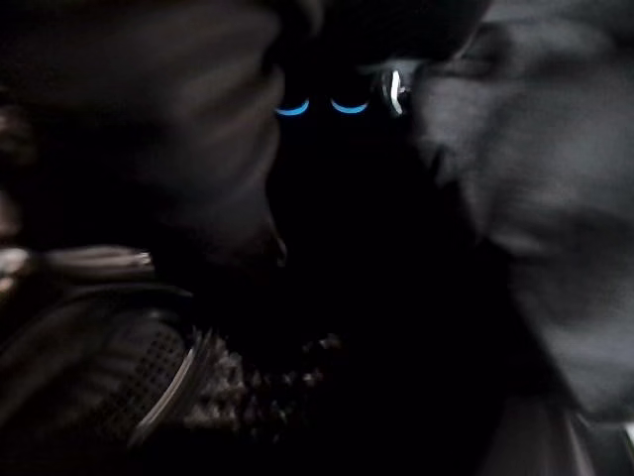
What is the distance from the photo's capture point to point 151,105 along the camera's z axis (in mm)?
86

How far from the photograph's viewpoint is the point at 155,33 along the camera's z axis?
0.076 metres

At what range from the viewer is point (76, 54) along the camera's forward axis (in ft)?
0.250

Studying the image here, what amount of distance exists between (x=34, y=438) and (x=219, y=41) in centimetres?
14.3

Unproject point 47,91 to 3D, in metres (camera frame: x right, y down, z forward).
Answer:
(-0.067, -0.042, 0.082)

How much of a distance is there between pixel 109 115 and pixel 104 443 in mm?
110

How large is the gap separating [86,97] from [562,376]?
14.3 centimetres

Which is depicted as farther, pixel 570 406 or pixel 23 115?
pixel 23 115

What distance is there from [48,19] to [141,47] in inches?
0.77

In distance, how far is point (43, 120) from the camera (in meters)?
0.091

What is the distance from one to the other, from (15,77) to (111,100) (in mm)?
24

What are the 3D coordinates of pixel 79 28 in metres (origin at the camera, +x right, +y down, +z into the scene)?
(-0.051, -0.052, 0.072)

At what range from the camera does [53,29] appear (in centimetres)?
7.1

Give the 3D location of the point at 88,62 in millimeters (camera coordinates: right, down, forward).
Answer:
(-53, -48, 78)

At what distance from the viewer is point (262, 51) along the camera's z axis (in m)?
0.091

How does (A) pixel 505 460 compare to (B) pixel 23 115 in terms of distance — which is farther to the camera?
(B) pixel 23 115

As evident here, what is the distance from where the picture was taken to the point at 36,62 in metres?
0.077

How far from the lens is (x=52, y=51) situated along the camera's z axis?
7.5 cm

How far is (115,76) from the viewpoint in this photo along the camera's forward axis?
0.081 metres
